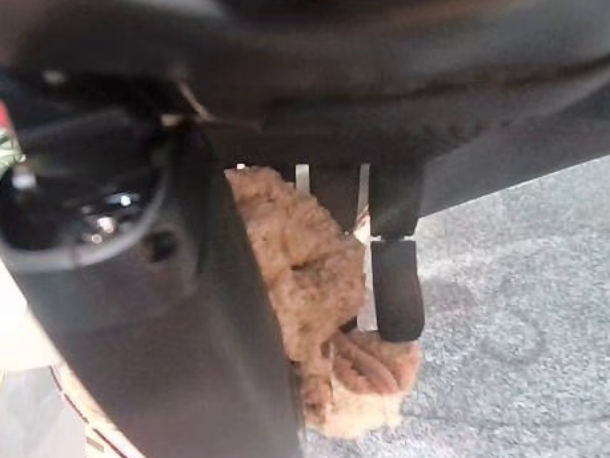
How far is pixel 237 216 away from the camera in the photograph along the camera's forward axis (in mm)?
66

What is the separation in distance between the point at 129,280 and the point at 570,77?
6.3 centimetres

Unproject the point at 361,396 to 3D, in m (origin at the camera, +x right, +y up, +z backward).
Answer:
(0.015, -0.042, -0.098)

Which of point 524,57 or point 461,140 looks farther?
point 461,140

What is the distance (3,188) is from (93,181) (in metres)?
0.014

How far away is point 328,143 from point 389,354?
64mm

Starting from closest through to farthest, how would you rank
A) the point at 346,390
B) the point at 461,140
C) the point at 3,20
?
the point at 3,20 → the point at 461,140 → the point at 346,390

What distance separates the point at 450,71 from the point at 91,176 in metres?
0.048

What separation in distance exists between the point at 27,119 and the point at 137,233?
0.019m

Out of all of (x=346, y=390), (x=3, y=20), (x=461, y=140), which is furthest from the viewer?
(x=346, y=390)

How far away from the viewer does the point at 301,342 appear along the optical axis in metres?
0.089

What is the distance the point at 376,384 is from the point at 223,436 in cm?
4.7

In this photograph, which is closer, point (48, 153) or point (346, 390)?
point (48, 153)

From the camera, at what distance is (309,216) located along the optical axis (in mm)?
96

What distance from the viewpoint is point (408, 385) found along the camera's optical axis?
110 mm

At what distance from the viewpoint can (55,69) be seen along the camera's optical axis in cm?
4.9

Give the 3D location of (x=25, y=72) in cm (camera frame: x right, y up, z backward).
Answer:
(-3.3, 1.8, -4.8)

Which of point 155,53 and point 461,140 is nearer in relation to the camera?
point 155,53

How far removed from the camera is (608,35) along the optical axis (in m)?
0.052

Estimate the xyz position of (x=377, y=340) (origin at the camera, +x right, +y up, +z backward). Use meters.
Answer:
(0.021, -0.032, -0.114)

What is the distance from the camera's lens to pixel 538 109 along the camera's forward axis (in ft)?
0.195

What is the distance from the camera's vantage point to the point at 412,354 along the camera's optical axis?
0.116 m

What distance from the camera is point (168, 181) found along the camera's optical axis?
0.052 metres
